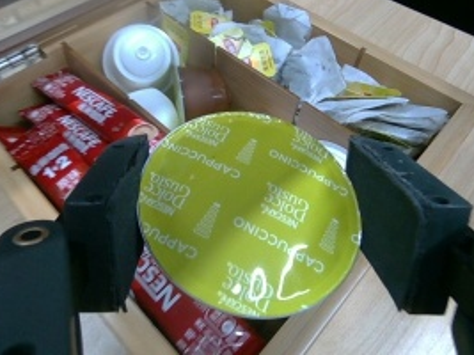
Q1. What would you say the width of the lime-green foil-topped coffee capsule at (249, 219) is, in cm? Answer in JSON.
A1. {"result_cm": 4.4}

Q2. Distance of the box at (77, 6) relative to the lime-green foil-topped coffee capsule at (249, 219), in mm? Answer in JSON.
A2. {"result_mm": 217}

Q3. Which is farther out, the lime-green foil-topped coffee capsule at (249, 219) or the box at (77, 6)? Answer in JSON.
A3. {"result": "box"}

